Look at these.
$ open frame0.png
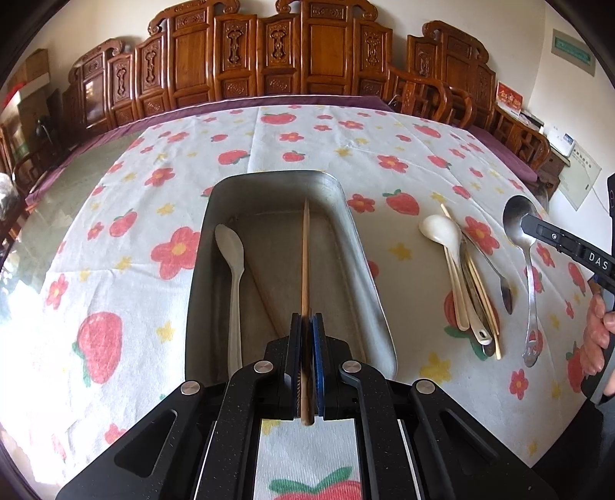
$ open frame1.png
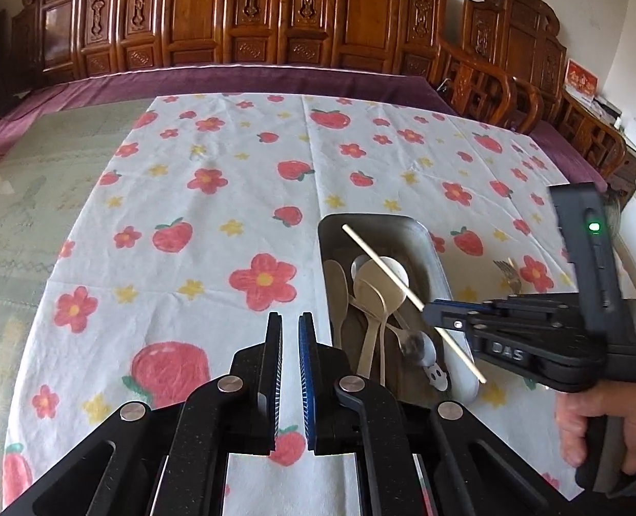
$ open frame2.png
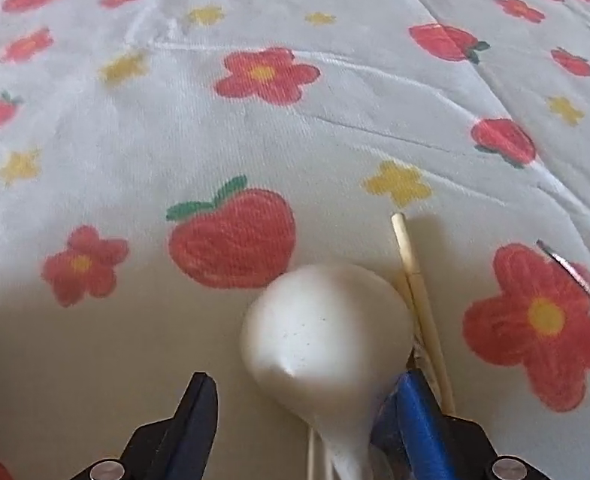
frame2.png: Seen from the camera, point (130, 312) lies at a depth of 15.5 centimeters.
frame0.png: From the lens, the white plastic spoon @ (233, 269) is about 18.7 centimeters away.
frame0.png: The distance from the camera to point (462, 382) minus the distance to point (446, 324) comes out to -3.5 centimeters.
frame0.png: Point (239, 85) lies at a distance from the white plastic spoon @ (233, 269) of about 118.4 centimeters.
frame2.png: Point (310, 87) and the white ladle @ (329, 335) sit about 15.0 centimeters from each other.
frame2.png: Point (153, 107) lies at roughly 22.1 centimeters from the camera.
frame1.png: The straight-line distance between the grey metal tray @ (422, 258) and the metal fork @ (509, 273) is 15.8 centimeters.
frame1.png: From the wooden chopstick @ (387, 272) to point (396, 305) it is 3.5 centimeters.
